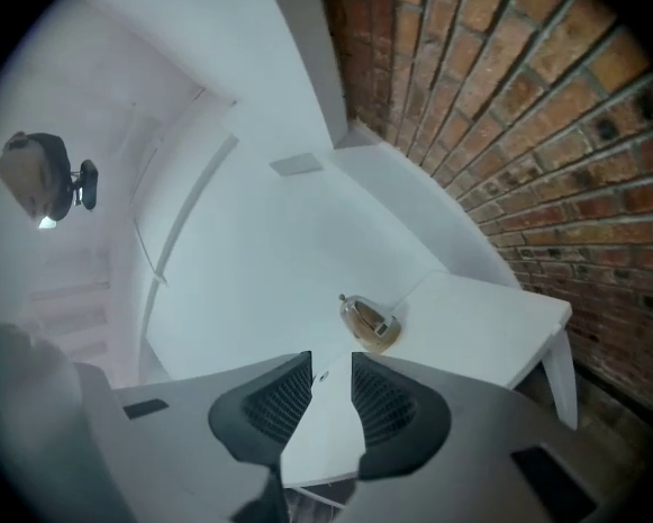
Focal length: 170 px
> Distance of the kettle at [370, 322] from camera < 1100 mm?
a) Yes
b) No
a
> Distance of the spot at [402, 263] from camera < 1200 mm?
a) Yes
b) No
a
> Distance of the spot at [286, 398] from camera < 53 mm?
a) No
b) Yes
a
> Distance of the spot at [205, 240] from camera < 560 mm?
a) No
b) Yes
a
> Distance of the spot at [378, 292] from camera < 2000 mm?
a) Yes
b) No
a
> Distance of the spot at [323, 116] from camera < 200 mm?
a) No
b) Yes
a
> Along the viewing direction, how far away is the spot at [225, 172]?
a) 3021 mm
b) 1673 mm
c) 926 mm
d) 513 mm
c
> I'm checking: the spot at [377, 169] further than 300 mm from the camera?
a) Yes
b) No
a
